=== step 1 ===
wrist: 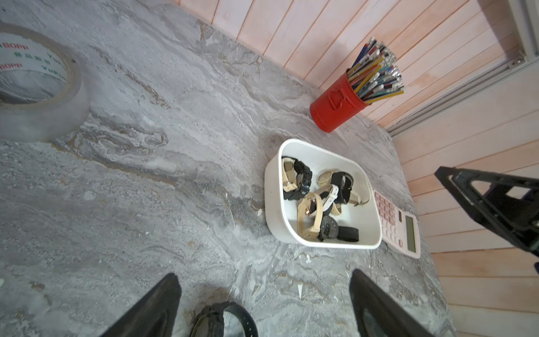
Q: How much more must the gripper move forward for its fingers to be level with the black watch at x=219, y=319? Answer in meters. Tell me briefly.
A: I'd say 0.045 m.
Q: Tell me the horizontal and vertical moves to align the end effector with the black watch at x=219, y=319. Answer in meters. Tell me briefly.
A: Correction is 0.046 m to the left and 0.120 m down.
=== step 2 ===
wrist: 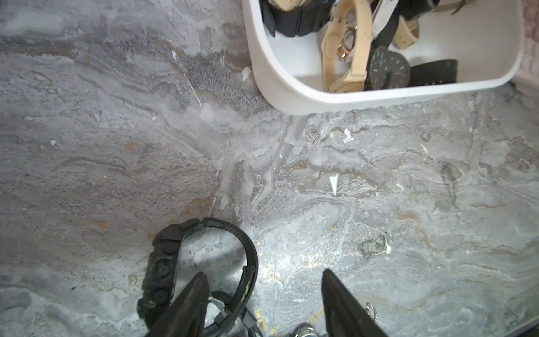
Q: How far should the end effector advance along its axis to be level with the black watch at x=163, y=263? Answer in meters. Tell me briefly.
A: 0.015 m forward.
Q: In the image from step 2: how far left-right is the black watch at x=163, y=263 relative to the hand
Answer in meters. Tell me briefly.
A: Should be 0.060 m to the left.
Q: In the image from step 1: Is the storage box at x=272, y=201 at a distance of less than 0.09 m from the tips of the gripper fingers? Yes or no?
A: no
